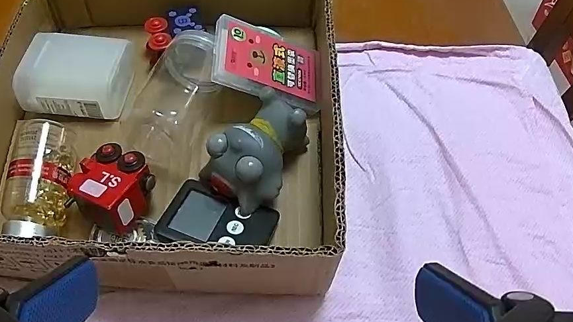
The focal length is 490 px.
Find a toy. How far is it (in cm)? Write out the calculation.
Pixel: (110, 187)
Edges: (80, 163), (148, 208)
Apparent size = sqrt((148 - 80)**2 + (208 - 163)**2) = 82 px
Actual size ~ 5.3 cm
Distance = focal length * actual size / apparent size = 490 * 5.3 / 82 = 31.7 cm
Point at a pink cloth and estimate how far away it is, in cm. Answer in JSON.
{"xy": [468, 169], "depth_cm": 35.4}
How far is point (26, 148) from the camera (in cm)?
30.0
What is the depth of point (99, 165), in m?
0.307
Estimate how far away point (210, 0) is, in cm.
40.5
